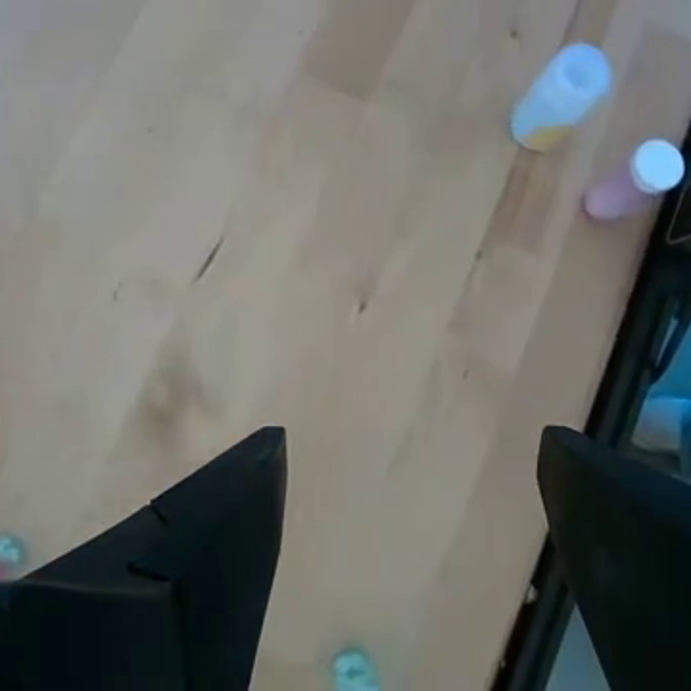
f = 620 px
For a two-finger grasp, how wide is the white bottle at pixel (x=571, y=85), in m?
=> 0.031 m
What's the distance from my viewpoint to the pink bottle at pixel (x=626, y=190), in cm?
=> 33.0 cm
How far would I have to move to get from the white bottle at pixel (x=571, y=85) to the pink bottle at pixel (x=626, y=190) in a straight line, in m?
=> 0.063 m
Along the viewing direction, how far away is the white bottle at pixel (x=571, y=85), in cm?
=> 31.8 cm
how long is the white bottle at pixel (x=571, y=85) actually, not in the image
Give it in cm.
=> 6.5 cm
